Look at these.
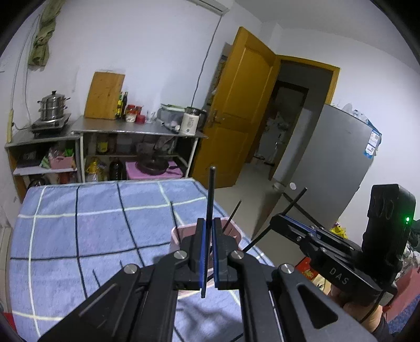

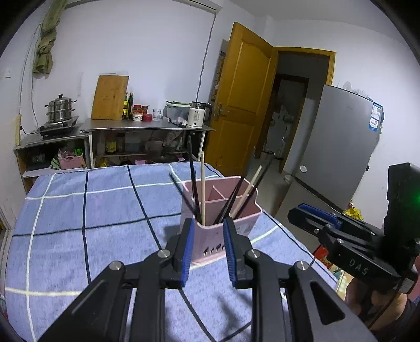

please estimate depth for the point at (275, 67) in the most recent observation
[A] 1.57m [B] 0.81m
A
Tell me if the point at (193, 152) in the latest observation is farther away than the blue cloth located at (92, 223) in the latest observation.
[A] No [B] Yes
B
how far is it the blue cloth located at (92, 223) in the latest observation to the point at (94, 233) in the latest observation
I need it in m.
0.03m
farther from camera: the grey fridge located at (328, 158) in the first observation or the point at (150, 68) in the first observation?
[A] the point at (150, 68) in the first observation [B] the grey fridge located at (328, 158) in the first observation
A
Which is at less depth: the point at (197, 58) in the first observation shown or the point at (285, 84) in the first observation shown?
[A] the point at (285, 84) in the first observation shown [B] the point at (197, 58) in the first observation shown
B
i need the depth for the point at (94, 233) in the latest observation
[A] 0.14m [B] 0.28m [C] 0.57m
B
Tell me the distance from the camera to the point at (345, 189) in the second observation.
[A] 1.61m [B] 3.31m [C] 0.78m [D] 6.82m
C
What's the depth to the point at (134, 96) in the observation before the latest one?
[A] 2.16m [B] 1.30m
B
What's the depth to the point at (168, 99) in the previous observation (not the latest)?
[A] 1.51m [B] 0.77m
A
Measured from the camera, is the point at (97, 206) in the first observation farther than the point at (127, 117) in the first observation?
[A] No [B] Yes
A
